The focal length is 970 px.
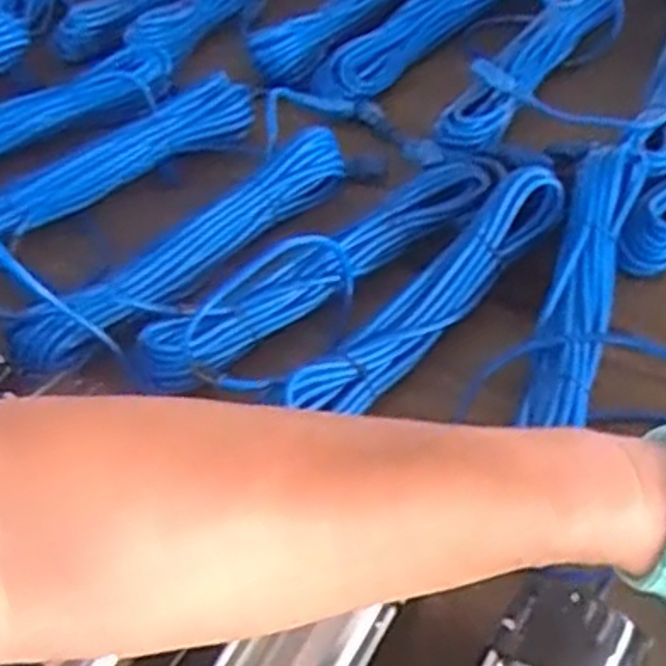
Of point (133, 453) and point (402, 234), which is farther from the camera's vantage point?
point (402, 234)

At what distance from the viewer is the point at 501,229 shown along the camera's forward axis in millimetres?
821

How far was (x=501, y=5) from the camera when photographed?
110.4cm

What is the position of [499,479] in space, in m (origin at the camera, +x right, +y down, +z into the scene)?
(0.057, 0.050, 0.327)

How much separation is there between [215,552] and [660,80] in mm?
796

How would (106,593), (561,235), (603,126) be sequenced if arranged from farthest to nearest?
(603,126), (561,235), (106,593)

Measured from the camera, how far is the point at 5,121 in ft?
3.305

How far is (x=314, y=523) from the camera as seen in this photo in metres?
0.328

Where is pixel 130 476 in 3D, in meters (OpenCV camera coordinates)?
(-0.072, 0.051, 0.346)

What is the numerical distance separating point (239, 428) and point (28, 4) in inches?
37.93

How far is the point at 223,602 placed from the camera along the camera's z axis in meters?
0.343

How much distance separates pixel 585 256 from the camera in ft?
2.604

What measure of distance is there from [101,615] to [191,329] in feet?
1.547

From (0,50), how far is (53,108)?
13.5 cm

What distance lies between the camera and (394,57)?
1.059m

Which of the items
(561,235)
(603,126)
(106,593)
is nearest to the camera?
(106,593)

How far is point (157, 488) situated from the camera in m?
0.343

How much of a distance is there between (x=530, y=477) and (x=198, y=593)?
12.2 cm

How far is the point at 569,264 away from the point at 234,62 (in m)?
0.520

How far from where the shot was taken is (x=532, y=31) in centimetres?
103.5

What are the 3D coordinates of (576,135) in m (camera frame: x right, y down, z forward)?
(0.232, -0.187, 0.929)

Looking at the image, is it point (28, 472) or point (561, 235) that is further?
point (561, 235)

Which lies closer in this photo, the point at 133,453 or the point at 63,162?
the point at 133,453
